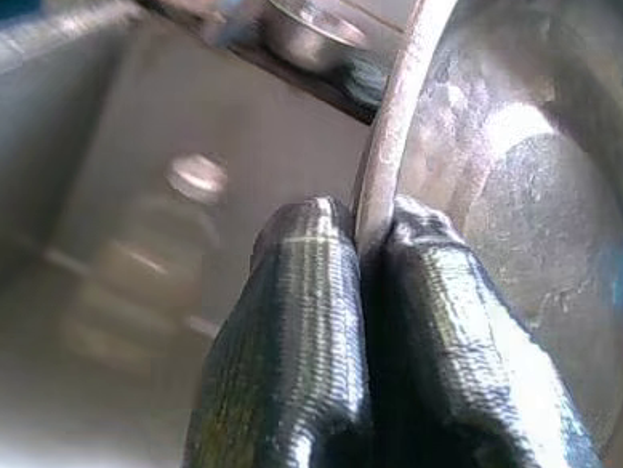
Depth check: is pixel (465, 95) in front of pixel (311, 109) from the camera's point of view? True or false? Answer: true
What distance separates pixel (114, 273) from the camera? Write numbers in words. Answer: forty-four centimetres
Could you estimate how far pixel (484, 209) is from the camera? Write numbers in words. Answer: fourteen centimetres
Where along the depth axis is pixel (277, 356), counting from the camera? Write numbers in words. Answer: six centimetres
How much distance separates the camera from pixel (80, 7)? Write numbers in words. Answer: thirty-six centimetres
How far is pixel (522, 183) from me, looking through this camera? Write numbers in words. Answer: sixteen centimetres
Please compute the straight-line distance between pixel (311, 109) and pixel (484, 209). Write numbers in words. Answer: thirty-two centimetres
